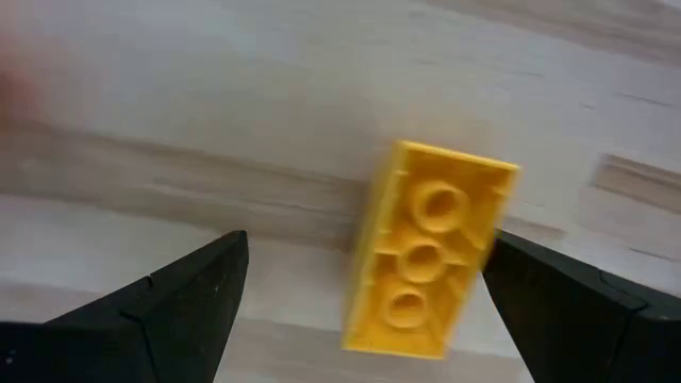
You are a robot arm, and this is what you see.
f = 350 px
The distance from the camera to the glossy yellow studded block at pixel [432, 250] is 96 millimetres.
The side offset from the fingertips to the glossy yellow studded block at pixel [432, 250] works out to 15 millimetres right.
